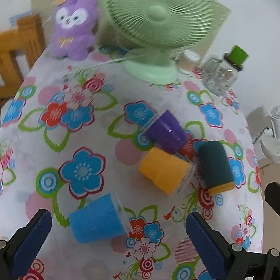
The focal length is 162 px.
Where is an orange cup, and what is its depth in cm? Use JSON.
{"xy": [165, 170], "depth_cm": 24.8}
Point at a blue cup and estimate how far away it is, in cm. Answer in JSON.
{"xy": [96, 218], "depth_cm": 21.0}
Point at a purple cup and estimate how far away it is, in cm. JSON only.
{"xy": [165, 132], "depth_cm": 28.1}
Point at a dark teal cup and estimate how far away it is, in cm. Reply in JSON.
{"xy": [216, 166], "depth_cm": 27.7}
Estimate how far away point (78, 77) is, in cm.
37.0
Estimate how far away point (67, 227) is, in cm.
25.3
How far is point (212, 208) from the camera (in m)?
0.295
